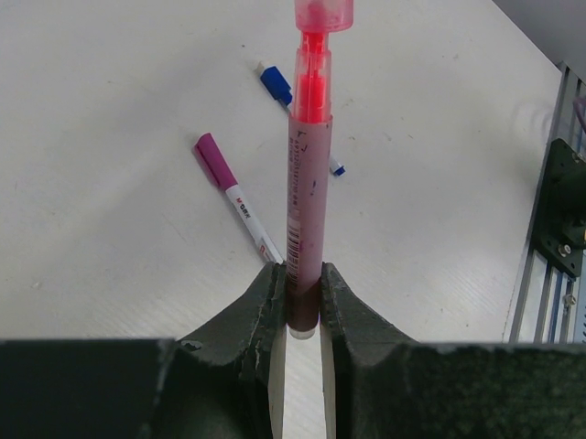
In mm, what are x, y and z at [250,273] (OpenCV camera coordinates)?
(-27, 35, 260)

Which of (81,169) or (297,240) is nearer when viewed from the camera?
(297,240)

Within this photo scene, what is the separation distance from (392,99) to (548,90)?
0.329m

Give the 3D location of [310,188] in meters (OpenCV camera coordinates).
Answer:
(0.005, -0.008, 0.101)

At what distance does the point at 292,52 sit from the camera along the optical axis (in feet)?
1.158

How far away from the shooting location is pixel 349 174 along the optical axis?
1.081 feet

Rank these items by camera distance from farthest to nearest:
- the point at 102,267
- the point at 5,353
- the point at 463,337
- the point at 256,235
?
the point at 463,337
the point at 256,235
the point at 102,267
the point at 5,353

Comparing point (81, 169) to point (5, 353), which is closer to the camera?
point (5, 353)

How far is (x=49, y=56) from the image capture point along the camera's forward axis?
255mm

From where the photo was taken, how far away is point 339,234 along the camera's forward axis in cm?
30.2

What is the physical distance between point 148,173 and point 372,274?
174 millimetres

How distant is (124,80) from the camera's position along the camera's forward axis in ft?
0.890

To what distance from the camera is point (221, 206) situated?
0.268 metres

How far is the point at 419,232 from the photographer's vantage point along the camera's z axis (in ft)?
1.121

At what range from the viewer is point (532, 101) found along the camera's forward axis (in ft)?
1.713

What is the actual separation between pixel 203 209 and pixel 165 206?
24 millimetres

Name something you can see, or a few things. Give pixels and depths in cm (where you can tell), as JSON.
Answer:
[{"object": "pinkish pen", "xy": [309, 205], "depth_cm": 10.3}, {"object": "pale pink cap", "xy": [322, 14]}]

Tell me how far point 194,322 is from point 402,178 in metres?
0.220
